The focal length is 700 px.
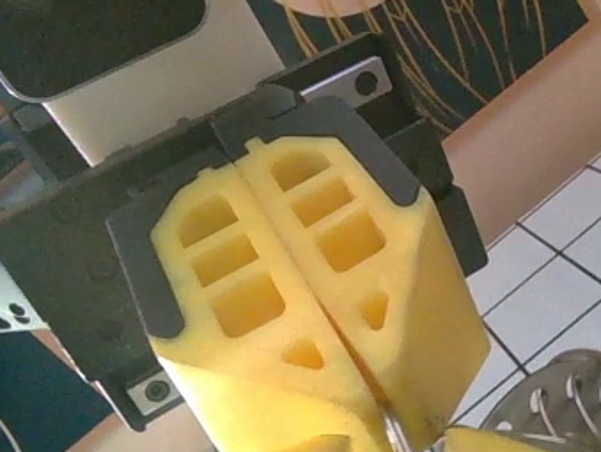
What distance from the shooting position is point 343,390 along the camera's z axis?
97mm

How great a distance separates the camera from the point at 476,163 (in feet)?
2.612

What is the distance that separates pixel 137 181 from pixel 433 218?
7.0 cm

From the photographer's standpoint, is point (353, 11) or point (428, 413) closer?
point (428, 413)

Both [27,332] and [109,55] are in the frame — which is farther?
[27,332]

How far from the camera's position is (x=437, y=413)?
0.102 meters

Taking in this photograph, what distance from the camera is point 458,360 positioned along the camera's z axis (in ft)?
0.362

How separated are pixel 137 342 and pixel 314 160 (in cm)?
6.6

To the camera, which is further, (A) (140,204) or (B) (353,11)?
(B) (353,11)

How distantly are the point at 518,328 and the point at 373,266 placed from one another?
544 millimetres

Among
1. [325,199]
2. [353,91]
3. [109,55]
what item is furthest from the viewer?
[353,91]

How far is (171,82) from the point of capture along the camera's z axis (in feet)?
0.543

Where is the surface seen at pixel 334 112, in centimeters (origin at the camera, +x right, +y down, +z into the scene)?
(0.7, -2.3, 14.2)

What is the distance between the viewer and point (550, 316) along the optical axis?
1.951 feet

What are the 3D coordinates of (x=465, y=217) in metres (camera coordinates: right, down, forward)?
(0.043, -0.002, 0.180)

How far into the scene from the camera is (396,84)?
176 mm

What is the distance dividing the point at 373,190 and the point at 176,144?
5.3cm

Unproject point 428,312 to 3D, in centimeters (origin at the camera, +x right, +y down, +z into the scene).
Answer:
(2.0, 1.3, 10.6)

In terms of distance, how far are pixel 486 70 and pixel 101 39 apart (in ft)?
2.261

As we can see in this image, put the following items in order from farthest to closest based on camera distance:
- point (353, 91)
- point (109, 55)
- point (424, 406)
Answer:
point (353, 91), point (109, 55), point (424, 406)

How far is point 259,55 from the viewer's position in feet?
0.569

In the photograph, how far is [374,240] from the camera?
0.117 metres

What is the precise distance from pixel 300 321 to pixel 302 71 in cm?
8.5
